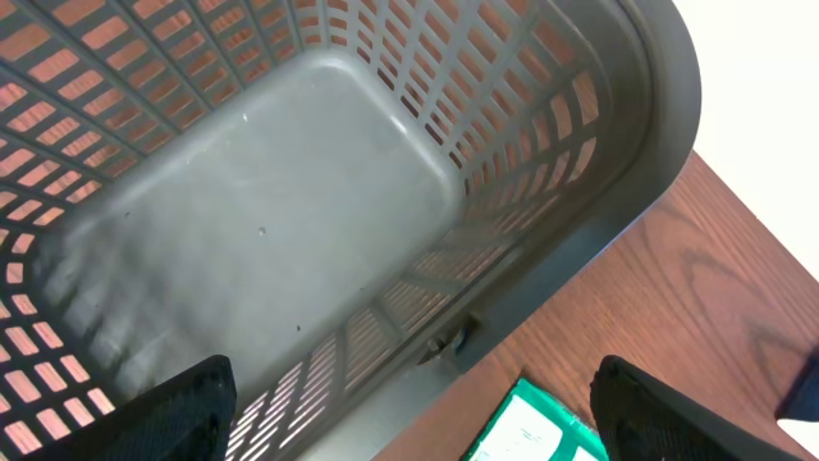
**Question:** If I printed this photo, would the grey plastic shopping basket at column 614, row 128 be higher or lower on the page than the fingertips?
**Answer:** higher

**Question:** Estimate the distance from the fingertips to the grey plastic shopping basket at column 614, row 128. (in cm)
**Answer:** 18.4

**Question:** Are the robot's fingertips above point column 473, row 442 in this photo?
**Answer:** yes

